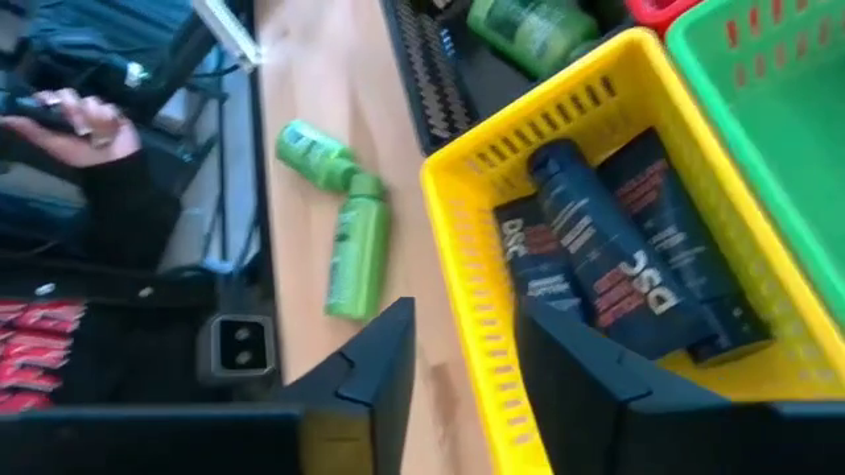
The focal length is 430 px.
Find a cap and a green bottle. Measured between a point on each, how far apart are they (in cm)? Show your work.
Cap: pixel (365, 186), depth ≈ 29.3 cm
Green bottle: pixel (359, 255), depth ≈ 27.9 cm
Offset in the image plane ≈ 4.6 cm
Depth offset = 29.3 - 27.9 = 1.4 cm
Total distance = √(offset in the image plane² + depth offset²) = √(4.6² + 1.4²) = 4.8 cm
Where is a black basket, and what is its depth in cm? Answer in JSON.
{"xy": [462, 81], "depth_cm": 28.2}
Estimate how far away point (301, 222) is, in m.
0.361
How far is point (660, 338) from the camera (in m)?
0.158
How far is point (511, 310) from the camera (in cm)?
20.8
